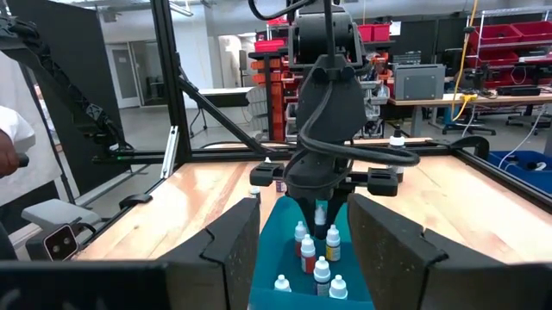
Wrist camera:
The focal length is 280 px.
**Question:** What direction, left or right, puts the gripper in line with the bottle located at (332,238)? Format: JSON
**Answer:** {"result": "right"}

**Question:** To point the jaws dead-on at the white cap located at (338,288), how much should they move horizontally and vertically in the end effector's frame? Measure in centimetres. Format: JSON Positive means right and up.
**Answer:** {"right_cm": 4.7, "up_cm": -16.0}

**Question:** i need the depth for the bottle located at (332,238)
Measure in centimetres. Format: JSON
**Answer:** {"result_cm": 36.4}

